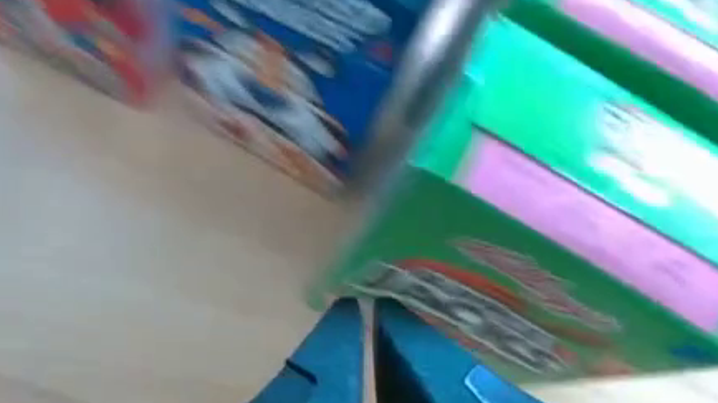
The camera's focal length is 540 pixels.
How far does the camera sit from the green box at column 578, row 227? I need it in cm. 10.2 centimetres
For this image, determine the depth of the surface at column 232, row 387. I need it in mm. 190 millimetres
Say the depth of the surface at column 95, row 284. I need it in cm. 19.0 centimetres
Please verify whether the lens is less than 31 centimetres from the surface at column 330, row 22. yes
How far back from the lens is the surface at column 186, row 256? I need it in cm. 20.3 centimetres
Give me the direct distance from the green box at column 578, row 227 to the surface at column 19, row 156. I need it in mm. 200 millimetres
